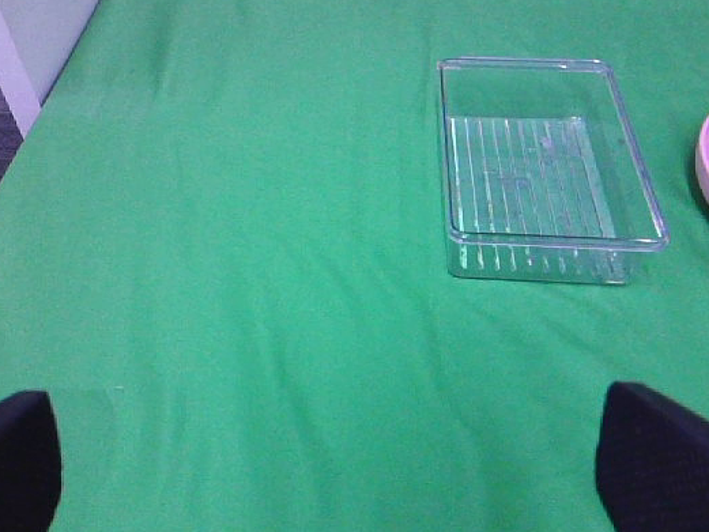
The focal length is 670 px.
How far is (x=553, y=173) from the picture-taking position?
0.526 m

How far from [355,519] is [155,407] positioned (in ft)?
0.432

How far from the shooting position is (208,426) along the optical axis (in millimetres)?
383

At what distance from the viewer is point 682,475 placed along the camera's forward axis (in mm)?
99

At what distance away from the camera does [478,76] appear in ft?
1.784

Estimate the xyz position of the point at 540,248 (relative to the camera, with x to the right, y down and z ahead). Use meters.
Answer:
(0.123, -0.012, 0.452)

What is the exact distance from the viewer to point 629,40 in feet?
2.120

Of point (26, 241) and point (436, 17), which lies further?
point (436, 17)

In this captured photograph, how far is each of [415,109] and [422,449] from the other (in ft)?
1.002

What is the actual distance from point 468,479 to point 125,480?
0.609ft

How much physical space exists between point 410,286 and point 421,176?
0.109 m

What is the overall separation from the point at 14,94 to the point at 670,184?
531 millimetres

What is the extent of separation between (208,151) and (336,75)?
0.145 metres

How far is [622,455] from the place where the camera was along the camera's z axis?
0.115m

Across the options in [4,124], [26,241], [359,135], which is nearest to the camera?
[26,241]

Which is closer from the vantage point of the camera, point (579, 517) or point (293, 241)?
point (579, 517)

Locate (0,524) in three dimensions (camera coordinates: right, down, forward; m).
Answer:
(-0.052, 0.038, 0.099)

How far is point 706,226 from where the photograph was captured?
495mm

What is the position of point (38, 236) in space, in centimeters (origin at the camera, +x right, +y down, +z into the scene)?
(-22.4, -2.1, 47.0)

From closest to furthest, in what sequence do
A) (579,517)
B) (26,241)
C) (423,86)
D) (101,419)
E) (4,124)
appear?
1. (579,517)
2. (101,419)
3. (26,241)
4. (423,86)
5. (4,124)

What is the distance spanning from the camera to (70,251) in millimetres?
462

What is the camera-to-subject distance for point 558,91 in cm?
55.1

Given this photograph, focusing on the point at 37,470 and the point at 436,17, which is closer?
the point at 37,470
